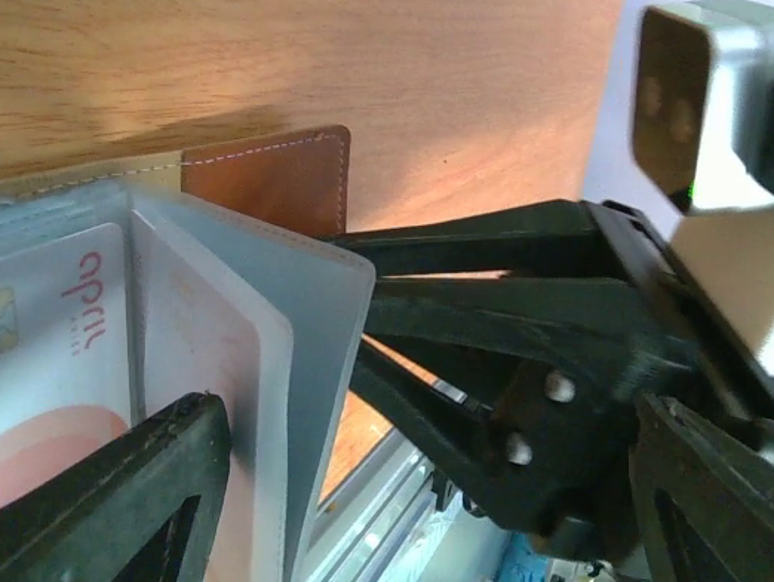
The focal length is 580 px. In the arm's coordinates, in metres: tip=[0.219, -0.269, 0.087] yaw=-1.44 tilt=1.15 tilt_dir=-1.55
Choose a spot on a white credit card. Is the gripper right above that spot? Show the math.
White credit card: pixel (39, 311)
Going straight down, the gripper lands at: (327, 388)
Error right in the picture ≈ -0.017 m
Error up in the picture ≈ 0.014 m
Picture right, in the arm's axes = (cos(yaw), sin(yaw)) = (cos(-1.44), sin(-1.44)) = (0.130, -0.991)
Picture up, in the arm's axes = (-sin(yaw), cos(yaw)) = (0.991, 0.130)
Move = error right × picture right + error up × picture up = -0.017 × (0.130, -0.991) + 0.014 × (0.991, 0.130) = (0.012, 0.019) m
Goal = tip + move = (0.219, -0.269) + (0.012, 0.019) = (0.231, -0.250) m
Distance to move = √(0.012² + 0.019²) = 0.022 m
Lined up (within 0.02 m)? 0.022 ≥ 0.02, so no
